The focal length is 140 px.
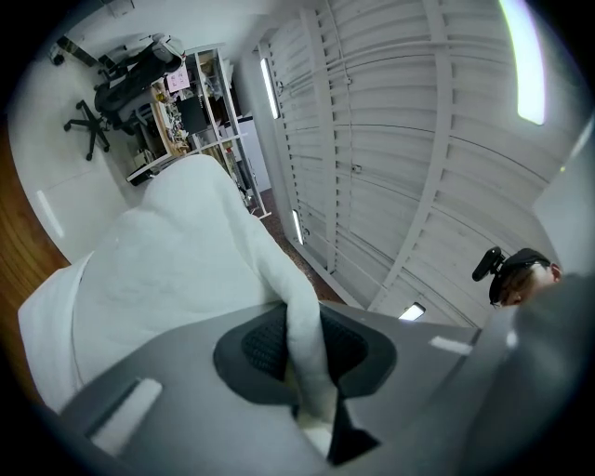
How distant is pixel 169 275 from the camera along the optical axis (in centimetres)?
9.6
